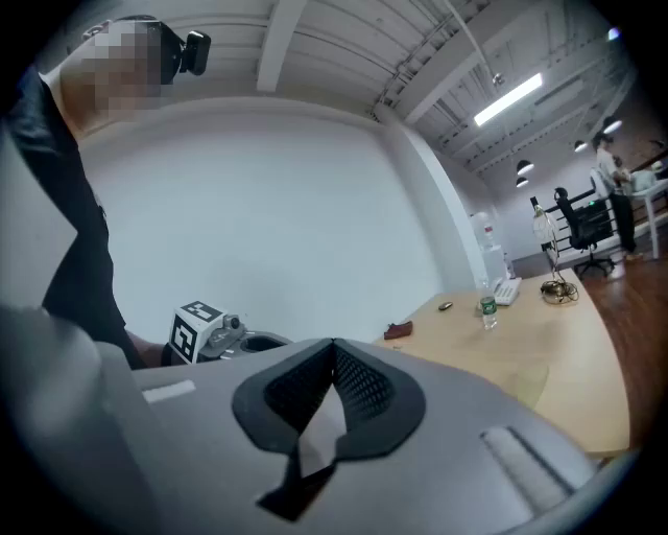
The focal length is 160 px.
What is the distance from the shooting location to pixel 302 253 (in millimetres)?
813

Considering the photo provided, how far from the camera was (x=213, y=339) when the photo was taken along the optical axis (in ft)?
0.558

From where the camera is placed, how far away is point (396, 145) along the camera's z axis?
1.418 meters

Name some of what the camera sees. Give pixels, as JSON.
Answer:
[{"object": "cup", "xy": [531, 380]}]

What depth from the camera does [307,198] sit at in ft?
2.956

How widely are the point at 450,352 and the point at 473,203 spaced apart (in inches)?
147.83

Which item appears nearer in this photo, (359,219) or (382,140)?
(359,219)

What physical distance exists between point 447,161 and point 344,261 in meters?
3.605

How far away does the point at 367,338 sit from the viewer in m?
0.857

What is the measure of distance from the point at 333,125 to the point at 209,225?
1371mm

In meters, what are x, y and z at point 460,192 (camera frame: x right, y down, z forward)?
(2.430, -1.378, 2.453)

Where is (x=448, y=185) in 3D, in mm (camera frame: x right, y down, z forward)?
(1208, -841, 1390)

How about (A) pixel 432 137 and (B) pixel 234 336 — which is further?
(A) pixel 432 137

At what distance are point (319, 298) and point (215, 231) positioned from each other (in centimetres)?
62.0

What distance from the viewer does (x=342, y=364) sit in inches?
3.54

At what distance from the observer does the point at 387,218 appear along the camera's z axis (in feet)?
3.788

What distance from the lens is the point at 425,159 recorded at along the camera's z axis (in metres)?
1.307

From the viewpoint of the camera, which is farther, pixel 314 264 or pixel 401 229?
pixel 401 229
